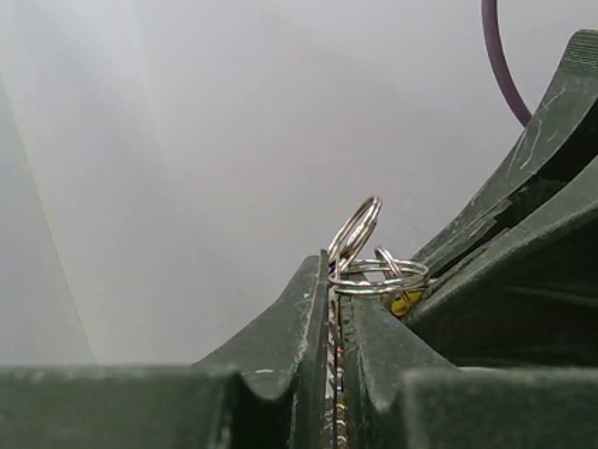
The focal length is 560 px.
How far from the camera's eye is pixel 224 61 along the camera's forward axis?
0.70 metres

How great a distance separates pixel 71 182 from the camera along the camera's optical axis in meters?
0.84

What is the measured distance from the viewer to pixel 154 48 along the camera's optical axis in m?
0.72

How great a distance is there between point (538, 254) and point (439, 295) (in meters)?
0.03

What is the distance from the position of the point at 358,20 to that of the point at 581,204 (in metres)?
0.55

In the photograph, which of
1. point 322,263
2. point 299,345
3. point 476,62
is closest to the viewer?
point 299,345

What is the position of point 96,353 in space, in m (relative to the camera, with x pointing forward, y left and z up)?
(0.960, 0.339, -0.216)

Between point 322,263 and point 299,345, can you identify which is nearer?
point 299,345

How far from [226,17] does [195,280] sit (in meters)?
0.38

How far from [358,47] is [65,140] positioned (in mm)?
448

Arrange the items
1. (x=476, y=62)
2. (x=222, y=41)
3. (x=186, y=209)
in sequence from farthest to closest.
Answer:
(x=186, y=209)
(x=222, y=41)
(x=476, y=62)

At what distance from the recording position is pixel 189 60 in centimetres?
71.3

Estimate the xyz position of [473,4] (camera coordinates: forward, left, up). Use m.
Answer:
(0.596, -0.194, 0.245)

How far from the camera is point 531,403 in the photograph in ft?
0.10

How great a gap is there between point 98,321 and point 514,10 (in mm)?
769

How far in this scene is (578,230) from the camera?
0.475ft

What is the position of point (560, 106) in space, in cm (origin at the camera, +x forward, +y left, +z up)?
(16.6, -8.2, 3.7)

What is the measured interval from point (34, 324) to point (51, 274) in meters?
0.08

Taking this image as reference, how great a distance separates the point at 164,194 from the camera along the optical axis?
80.0 cm

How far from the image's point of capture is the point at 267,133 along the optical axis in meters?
0.72

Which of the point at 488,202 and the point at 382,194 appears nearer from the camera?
the point at 488,202

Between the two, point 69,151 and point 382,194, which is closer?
point 382,194

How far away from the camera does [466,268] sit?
14.4cm
